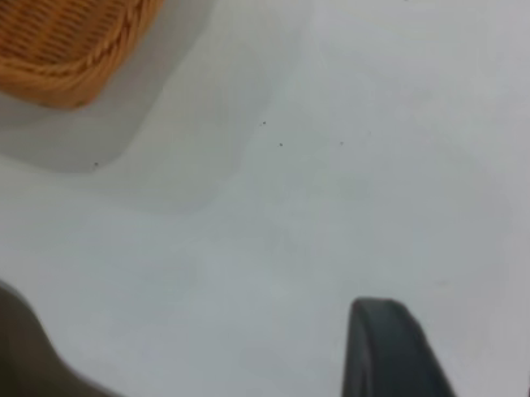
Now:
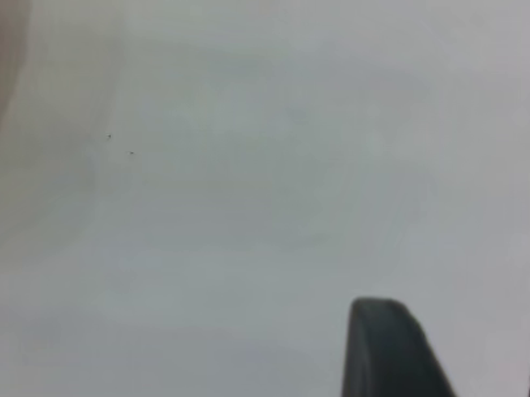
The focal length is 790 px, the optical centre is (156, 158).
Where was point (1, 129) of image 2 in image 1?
[167, 86]
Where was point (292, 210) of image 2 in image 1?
[424, 247]
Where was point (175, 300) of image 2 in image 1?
[284, 294]
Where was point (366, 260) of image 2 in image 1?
[485, 319]
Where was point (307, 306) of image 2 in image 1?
hidden
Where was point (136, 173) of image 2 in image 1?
[280, 165]
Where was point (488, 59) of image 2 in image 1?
out of view
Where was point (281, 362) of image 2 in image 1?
hidden
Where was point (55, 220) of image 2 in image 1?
[192, 184]
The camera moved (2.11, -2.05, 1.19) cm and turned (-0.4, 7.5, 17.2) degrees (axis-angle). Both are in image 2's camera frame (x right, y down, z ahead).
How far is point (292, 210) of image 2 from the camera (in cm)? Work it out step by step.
Match in image 1: (424, 247)
Lens distortion: small
Without the rotation = (424, 247) rotated by (0.4, -7.5, -17.2) degrees = (327, 173)
Parallax in y = 173 - 210 = -37 px
Pixels from centre = 173 - 158 = 15 px
Depth = (focal length · move down - pixels from centre · move ahead) / parallax = (790 · (-2.05) - 15 · 1.19) / (-37) = (-1619.5 - 17.85) / (-37) = -1637.35 / (-37) = 44.3 cm
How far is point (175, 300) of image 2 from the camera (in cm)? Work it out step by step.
Match in image 1: (284, 294)
Lens distortion: small
Without the rotation = (284, 294) rotated by (0.4, -7.5, -17.2) degrees = (214, 258)
Parallax in y = 258 - 300 = -42 px
Pixels from centre = 258 - 158 = 100 px
Depth = (focal length · move down - pixels from centre · move ahead) / parallax = (790 · (-2.05) - 100 · 1.19) / (-42) = (-1619.5 - 119) / (-42) = -1738.5 / (-42) = 41.4 cm
